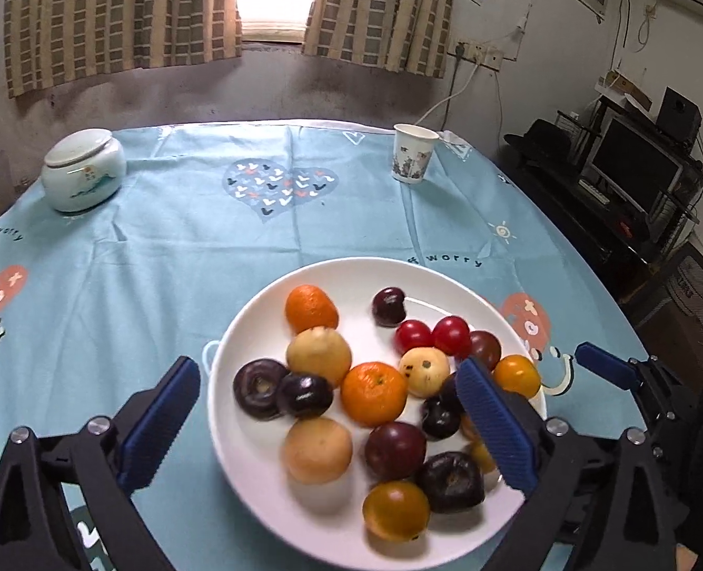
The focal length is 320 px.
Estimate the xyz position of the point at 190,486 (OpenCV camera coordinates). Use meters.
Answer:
(-0.103, 0.136, 0.165)

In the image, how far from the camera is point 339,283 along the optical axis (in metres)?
0.286

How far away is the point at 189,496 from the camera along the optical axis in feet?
0.524

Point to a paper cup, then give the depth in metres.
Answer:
(413, 152), 0.457 metres

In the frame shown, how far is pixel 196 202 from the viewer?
371 mm

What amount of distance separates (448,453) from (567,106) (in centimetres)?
160.2

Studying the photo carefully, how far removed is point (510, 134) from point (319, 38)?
34.71 inches

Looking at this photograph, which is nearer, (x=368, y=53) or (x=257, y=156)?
(x=257, y=156)

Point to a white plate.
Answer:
(243,438)

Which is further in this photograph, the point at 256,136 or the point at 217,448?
the point at 256,136

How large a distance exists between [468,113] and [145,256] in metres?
1.235

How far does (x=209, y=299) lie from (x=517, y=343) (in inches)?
11.08

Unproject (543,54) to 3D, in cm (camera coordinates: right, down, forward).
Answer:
(85.0, -95.4, 92.8)

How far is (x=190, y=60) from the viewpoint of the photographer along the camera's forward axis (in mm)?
669

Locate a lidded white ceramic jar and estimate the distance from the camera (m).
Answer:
(82, 170), 0.284 m

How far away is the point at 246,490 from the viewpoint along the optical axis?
15.1 cm

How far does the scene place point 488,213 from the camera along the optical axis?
18.12 inches

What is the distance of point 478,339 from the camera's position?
245 millimetres

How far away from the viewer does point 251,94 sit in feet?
2.922

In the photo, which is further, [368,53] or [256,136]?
[368,53]
